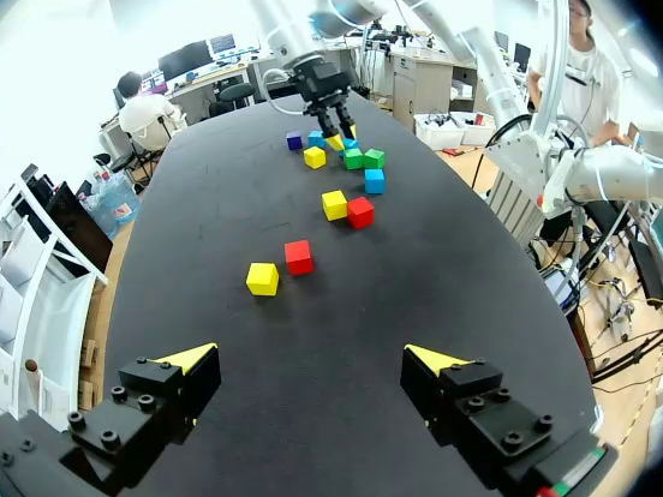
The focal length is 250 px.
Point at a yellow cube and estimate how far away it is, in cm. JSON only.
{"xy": [264, 275], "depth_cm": 30.2}
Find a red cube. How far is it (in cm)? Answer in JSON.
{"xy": [296, 251], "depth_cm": 31.9}
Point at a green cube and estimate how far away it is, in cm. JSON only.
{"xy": [374, 157], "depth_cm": 42.7}
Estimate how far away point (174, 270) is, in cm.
36.4
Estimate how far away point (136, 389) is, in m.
0.062
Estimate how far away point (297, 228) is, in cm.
38.3
